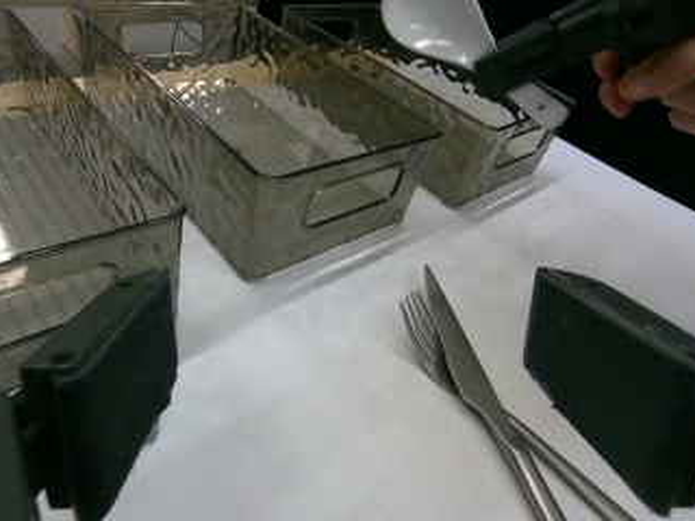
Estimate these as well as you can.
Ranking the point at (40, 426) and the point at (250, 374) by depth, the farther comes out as the point at (250, 374).
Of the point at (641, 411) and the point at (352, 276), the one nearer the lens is the point at (641, 411).
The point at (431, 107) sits 383 mm from the camera.
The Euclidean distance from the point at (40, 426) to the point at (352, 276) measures 256 mm.
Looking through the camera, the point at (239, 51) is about 462 mm away.
